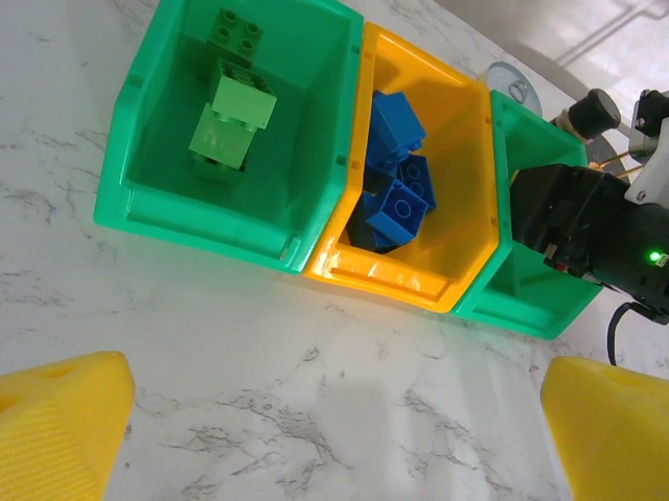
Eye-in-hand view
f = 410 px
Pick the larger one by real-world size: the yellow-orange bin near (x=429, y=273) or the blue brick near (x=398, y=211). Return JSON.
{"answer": "yellow-orange bin"}

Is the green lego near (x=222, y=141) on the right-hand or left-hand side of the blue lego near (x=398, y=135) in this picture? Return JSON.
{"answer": "left"}

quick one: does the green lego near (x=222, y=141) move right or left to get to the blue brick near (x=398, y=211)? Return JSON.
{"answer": "right"}

